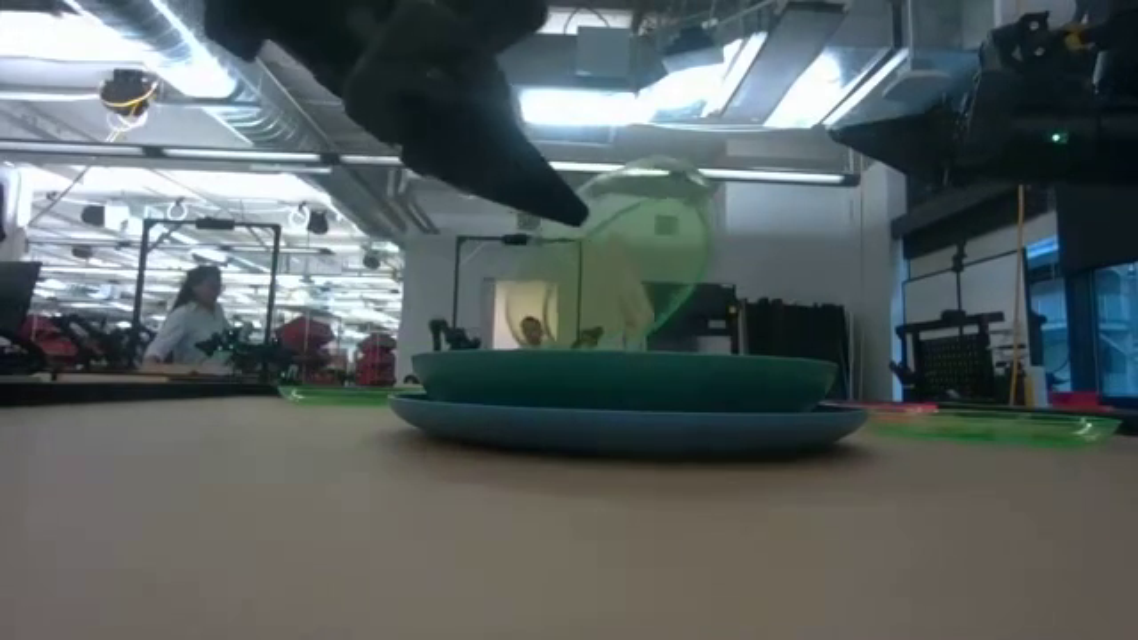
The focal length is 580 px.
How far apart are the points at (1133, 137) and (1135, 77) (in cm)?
5.0
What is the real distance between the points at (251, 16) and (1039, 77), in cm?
49.5
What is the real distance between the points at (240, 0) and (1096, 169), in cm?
53.5
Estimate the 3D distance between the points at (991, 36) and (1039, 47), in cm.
3.5
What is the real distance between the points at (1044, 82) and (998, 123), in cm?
8.9
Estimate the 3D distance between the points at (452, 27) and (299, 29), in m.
0.119
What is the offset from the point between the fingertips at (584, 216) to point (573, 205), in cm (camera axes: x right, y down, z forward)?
-0.6, -0.4, -0.7
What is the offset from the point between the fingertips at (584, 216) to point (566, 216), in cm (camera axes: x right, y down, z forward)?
-0.9, 0.1, -0.6
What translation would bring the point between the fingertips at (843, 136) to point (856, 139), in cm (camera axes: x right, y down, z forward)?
0.5, 0.6, -1.0
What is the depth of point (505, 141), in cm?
29.3
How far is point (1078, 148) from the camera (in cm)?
39.1
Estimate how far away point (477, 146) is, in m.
0.293
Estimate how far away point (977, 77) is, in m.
0.358
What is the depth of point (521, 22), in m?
0.309
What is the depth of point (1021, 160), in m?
0.408
